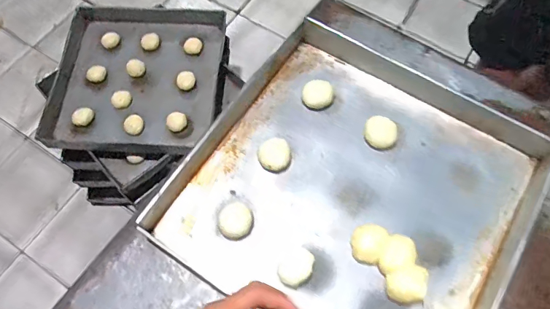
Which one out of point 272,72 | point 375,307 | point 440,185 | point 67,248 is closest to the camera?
point 375,307

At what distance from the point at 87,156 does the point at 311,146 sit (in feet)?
2.444

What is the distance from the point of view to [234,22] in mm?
1708

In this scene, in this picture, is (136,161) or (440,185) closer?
(440,185)

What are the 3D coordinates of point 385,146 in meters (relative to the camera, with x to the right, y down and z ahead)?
(0.177, -0.013, 0.680)

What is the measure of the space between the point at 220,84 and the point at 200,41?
141 mm

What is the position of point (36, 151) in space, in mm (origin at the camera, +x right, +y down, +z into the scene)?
(-835, -9, 1485)

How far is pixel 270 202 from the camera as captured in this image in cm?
65.7

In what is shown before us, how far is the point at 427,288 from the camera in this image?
0.588 meters

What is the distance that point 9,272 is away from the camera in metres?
1.334

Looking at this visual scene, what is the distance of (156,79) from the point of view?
120.9 centimetres

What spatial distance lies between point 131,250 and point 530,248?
593 millimetres

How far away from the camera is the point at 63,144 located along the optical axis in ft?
3.748

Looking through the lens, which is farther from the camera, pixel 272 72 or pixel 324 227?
pixel 272 72

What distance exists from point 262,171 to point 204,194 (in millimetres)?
97

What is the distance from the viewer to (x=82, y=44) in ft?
3.929

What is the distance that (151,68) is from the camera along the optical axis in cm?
121.0

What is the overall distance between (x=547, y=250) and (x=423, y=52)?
385 millimetres

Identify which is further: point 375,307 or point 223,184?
point 223,184

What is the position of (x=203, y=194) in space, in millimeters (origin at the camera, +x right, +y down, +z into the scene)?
(-111, 63, 656)

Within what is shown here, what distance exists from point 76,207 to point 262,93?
0.982 m

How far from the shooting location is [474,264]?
2.001 ft

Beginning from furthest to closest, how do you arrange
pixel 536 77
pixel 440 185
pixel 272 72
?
pixel 536 77, pixel 272 72, pixel 440 185
